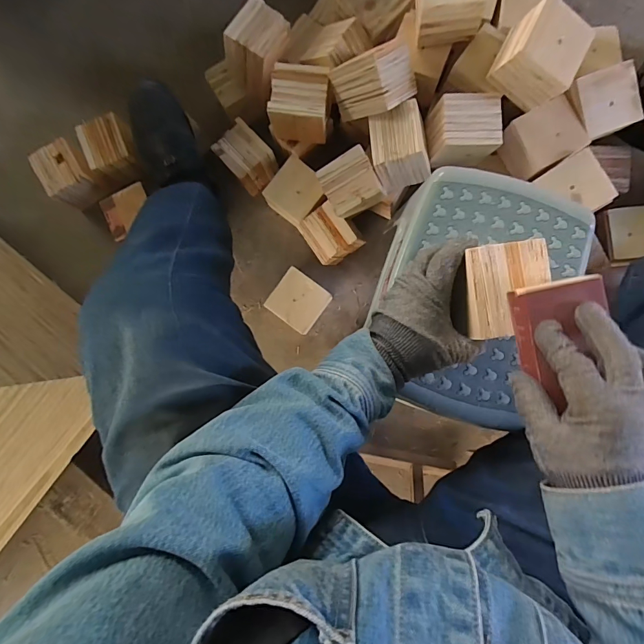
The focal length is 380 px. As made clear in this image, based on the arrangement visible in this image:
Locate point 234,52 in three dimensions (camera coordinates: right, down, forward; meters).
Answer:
(-0.150, -0.462, 0.646)

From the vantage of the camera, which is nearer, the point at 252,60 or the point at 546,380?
the point at 546,380

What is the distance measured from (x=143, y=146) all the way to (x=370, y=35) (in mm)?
463

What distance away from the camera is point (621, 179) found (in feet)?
2.19

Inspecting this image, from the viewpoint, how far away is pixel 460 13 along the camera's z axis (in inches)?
22.47

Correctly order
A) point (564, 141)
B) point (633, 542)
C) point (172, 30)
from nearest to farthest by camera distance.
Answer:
point (633, 542)
point (564, 141)
point (172, 30)

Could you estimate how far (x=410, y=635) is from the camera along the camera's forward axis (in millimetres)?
194

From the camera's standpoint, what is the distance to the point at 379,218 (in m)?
0.79

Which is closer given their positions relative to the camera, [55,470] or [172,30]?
[55,470]

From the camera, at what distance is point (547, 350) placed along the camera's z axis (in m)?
0.32

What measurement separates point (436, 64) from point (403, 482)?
0.77 m

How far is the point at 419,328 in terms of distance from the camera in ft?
1.25

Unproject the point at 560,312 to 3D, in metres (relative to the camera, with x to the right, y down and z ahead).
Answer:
(0.214, -0.008, 0.338)

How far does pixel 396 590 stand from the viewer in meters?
0.21

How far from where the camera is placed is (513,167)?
26.15 inches

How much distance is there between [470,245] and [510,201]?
0.14 meters

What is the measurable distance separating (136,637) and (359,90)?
683 millimetres

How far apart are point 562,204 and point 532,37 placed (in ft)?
0.86

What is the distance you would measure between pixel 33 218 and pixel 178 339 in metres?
0.79

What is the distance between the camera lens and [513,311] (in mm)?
362

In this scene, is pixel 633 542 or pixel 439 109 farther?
pixel 439 109

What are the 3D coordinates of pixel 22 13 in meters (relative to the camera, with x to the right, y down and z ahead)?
(-0.696, -0.719, 0.880)

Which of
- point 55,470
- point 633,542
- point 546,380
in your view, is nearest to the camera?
point 633,542
